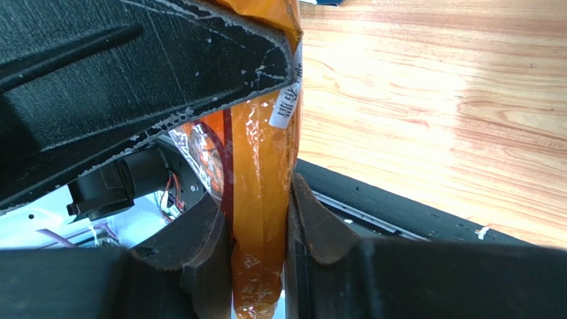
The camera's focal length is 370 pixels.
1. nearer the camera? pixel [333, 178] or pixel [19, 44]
Pixel [19, 44].
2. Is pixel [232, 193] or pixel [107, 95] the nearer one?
Pixel [107, 95].
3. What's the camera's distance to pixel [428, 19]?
24 cm.
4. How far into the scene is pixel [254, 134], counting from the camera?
9 cm.
